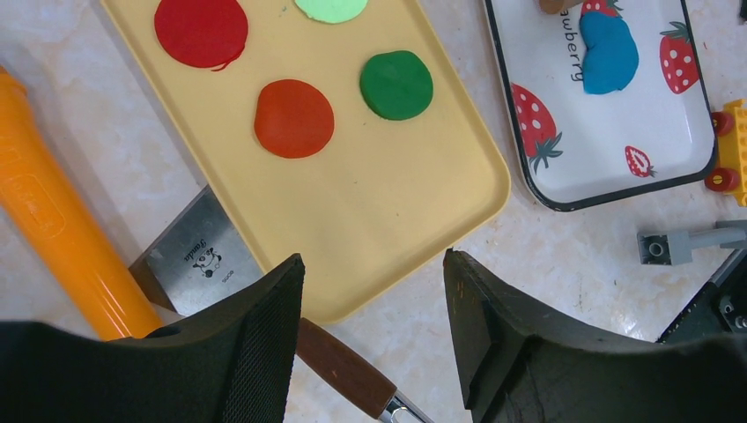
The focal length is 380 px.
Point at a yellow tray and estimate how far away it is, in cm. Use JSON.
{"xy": [396, 176], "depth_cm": 31.6}
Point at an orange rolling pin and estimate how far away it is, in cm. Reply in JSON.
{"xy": [62, 238], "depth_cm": 21.6}
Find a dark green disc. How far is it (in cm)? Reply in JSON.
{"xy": [396, 85], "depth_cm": 31.7}
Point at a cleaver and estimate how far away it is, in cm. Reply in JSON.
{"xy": [198, 260], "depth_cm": 26.6}
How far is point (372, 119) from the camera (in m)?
0.31
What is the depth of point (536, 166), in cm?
35.9
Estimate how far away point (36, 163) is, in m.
0.22
